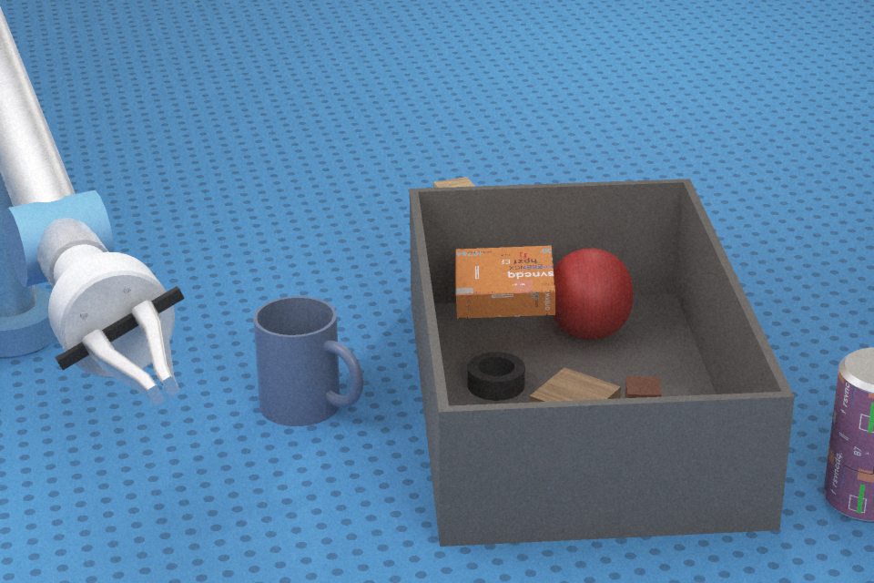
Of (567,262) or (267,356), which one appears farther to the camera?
(567,262)

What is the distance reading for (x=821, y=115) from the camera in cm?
201.5

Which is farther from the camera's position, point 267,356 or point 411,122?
point 411,122

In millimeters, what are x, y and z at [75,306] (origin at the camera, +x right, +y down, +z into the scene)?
(-248, 10, 1165)

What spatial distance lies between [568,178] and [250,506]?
67.1cm

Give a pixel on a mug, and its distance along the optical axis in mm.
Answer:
(301, 362), 1401 mm

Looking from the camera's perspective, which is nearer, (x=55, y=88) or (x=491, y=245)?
(x=491, y=245)

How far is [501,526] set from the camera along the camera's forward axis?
4.196ft

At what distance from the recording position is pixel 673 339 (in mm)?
1548

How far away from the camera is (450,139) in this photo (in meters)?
1.958

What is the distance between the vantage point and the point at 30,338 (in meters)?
1.526

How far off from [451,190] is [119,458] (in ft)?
1.284

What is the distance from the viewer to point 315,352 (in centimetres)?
140.1

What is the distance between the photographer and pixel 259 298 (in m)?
1.627

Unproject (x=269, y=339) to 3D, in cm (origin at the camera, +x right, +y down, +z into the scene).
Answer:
(-13.8, 3.9, 139.7)

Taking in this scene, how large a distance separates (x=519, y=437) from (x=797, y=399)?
13.13 inches

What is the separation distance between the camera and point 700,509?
128.4 cm

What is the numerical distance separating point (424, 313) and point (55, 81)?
3.044 feet
